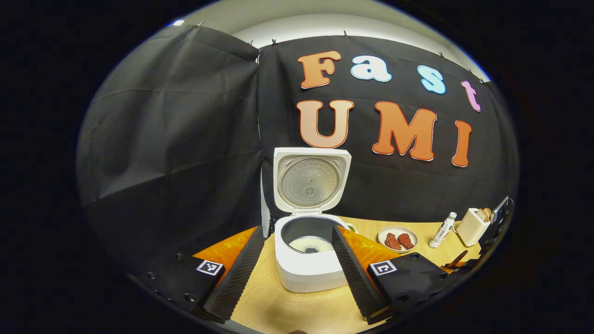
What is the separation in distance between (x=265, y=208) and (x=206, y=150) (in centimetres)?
70.7

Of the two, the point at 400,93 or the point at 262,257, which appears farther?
the point at 400,93

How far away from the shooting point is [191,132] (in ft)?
1.608

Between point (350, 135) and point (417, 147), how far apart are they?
36.9 centimetres

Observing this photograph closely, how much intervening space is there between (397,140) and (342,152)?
0.411 metres

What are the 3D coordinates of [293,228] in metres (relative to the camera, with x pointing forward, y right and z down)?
(0.470, -0.012, 0.232)

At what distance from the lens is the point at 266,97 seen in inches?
34.09

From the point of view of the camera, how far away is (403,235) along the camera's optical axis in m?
0.467

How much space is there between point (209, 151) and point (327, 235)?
0.647 m

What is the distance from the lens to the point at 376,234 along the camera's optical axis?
548 millimetres

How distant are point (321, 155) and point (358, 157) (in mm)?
395

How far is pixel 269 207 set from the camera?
43.03 inches

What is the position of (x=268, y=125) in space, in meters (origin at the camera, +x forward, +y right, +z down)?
(0.919, -0.190, -0.318)

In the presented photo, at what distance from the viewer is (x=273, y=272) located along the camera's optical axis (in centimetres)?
36.9

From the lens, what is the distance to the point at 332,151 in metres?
0.431

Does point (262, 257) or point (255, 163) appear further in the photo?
point (255, 163)

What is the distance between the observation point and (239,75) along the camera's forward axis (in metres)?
0.693

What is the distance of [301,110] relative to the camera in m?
0.820

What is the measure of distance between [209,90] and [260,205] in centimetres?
93.5

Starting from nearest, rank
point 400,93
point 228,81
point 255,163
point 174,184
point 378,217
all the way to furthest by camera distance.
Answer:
point 174,184 → point 400,93 → point 228,81 → point 378,217 → point 255,163

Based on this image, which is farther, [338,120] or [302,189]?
[338,120]

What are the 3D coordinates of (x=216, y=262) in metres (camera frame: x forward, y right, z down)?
(0.069, -0.055, 0.072)

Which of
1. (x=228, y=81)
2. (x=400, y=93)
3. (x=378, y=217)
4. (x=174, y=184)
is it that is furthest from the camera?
(x=378, y=217)
